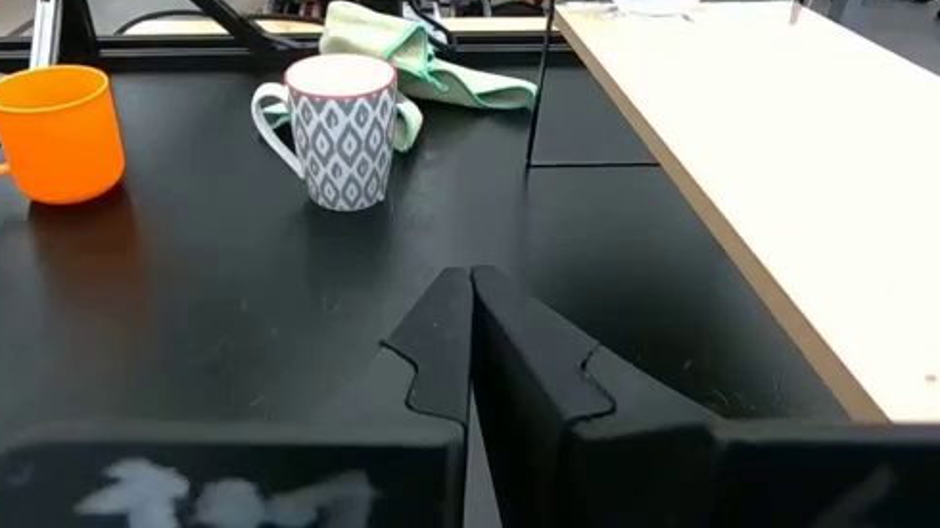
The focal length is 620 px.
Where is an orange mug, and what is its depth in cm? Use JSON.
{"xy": [64, 87], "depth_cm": 50.4}
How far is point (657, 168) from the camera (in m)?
0.562
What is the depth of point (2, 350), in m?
0.373
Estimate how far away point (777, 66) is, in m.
0.385
